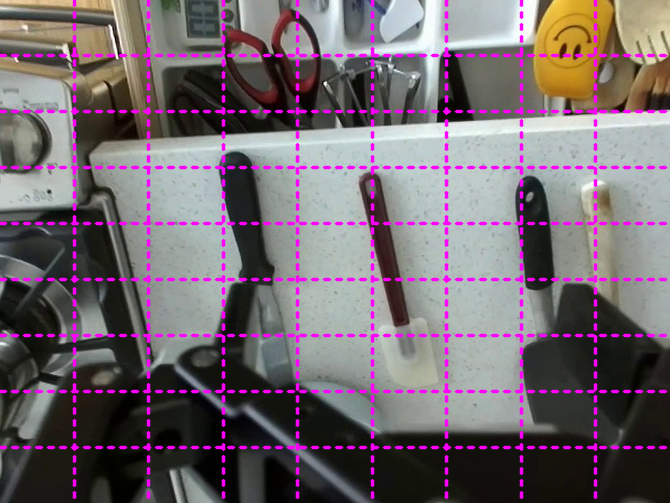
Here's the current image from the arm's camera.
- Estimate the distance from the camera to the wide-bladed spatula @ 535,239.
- 514 millimeters
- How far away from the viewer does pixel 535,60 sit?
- 557 millimeters
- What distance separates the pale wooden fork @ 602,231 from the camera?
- 517 millimeters
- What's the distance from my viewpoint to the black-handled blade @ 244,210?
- 481 millimeters
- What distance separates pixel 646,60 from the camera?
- 554 millimeters
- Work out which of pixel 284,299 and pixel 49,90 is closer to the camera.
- Pixel 49,90
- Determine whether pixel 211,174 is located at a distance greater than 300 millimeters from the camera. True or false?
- True
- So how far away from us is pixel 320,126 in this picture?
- 593 millimeters
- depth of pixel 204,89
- 554 millimeters
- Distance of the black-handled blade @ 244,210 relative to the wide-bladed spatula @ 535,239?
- 263 millimeters
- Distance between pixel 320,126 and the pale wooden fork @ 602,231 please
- 291 millimeters
